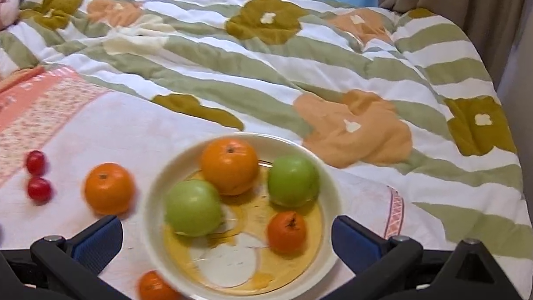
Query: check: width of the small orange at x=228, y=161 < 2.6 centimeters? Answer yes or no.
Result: No
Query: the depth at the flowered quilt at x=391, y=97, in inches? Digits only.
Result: 27.6
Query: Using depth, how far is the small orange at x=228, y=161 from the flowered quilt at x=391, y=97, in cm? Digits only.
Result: 55.9
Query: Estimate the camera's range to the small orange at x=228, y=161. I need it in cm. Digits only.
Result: 32.0
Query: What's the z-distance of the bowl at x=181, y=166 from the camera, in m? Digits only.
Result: 0.353
